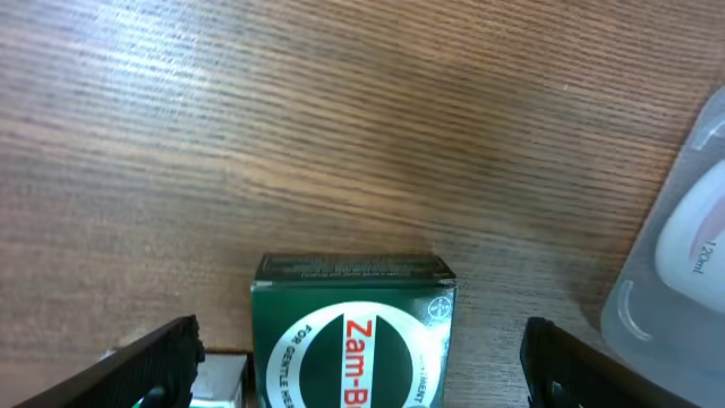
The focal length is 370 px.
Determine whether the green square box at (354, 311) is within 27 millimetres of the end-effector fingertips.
Yes
